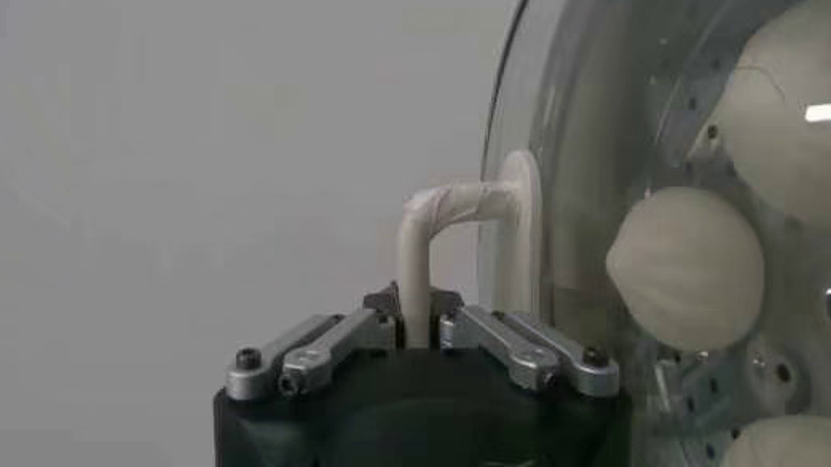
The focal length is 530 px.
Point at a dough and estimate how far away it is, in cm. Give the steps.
Location: (686, 252)
Edge pixels: (628, 305), (753, 234)
Span in the image = √((753 − 628)² + (305 − 234)²) = 144 px
True span ≈ 5.8 cm
Distance from the camera = focal length × true span ÷ span in the image = 530 × 5.8 ÷ 144 = 21.3 cm
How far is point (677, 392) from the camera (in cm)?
25.8
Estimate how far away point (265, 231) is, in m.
0.448
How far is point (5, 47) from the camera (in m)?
0.442
